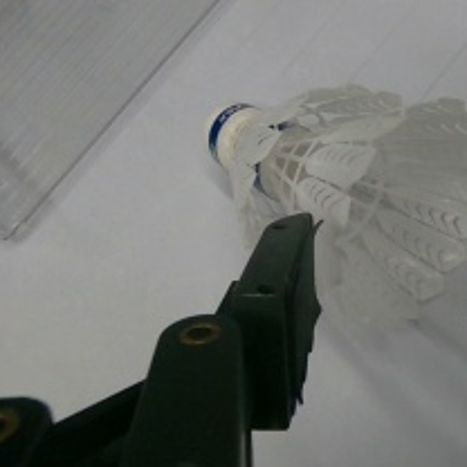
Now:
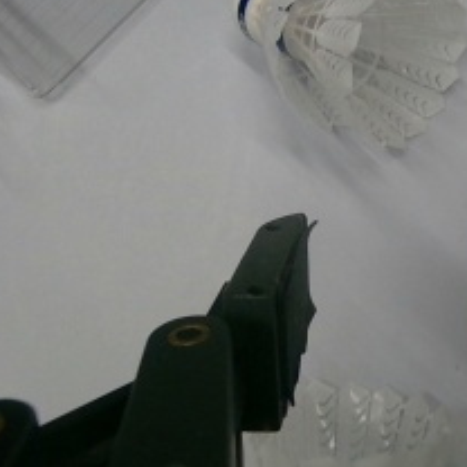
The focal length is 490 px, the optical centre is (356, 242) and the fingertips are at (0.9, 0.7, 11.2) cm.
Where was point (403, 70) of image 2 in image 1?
[411, 211]
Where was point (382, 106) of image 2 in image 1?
[388, 257]
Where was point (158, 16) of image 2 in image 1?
[129, 136]
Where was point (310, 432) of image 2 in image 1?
out of view
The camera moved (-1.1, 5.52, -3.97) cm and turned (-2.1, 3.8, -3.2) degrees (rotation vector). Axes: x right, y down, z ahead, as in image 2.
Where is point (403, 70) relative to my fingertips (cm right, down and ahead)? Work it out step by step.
In image 1: (411, 211)
Lens distortion: small
Without the rotation = (411, 211) rotated by (2.1, -3.8, 3.2) degrees = (381, 195)
Disparity in y = 195 - 70 = 125 px
Pixels from centre = 195 - 242 = -47 px
Depth = (focal length · move down - pixels from centre · move ahead) / disparity = (490 · 5.52 - (-47) · (-3.97)) / 125 = (2704.8 - 186.59) / 125 = 2518.21 / 125 = 20.1 cm
Right of the camera = (x - centre x) · depth / focal length = (403 - 356) · 20.1 / 490 = 1.9 cm
Down from the camera = (y - centre y) · depth / focal length = (70 - 242) · 20.1 / 490 = -7.1 cm
Offset = (right, down, depth) - fingertips = (1.9, -7.1, 20.1) - (0.9, 0.7, 11.2) = (1.0, -7.8, 8.9) cm
Would the fingertips close on that exact spot? no
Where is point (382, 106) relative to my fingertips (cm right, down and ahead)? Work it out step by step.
In image 1: (388, 257)
Lens distortion: small
Without the rotation = (388, 257) rotated by (2.1, -3.8, 3.2) degrees = (355, 240)
Disparity in y = 240 - 106 = 134 px
Pixels from centre = 240 - 242 = -2 px
Depth = (focal length · move down - pixels from centre · move ahead) / disparity = (490 · 5.52 - (-2) · (-3.97)) / 134 = (2704.8 - 7.94) / 134 = 2696.86 / 134 = 20.1 cm
Right of the camera = (x - centre x) · depth / focal length = (382 - 356) · 20.1 / 490 = 1.1 cm
Down from the camera = (y - centre y) · depth / focal length = (106 - 242) · 20.1 / 490 = -5.6 cm
Offset = (right, down, depth) - fingertips = (1.1, -5.6, 20.1) - (0.9, 0.7, 11.2) = (0.2, -6.3, 8.9) cm
Would the fingertips close on that exact spot? no
